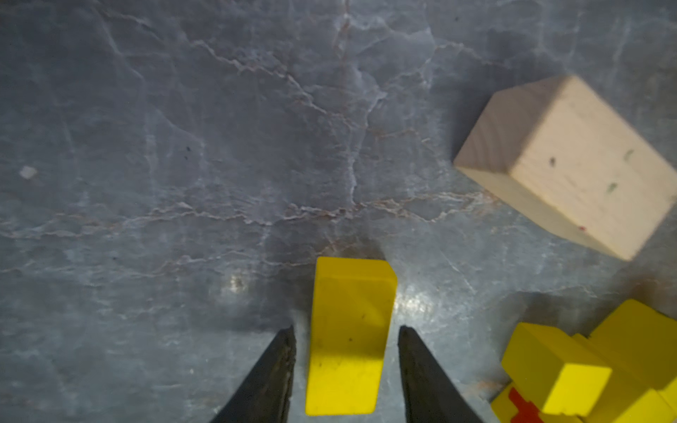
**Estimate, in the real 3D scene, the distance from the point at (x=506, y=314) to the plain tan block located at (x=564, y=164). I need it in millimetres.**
approximately 80 millimetres

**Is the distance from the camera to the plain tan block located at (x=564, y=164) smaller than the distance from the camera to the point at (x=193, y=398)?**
yes

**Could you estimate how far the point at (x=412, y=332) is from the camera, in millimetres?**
approximately 88 millimetres

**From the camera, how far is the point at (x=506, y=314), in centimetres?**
approximately 11.7 centimetres

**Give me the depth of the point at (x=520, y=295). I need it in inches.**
approximately 4.5 inches

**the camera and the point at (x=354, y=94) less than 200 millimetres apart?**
yes

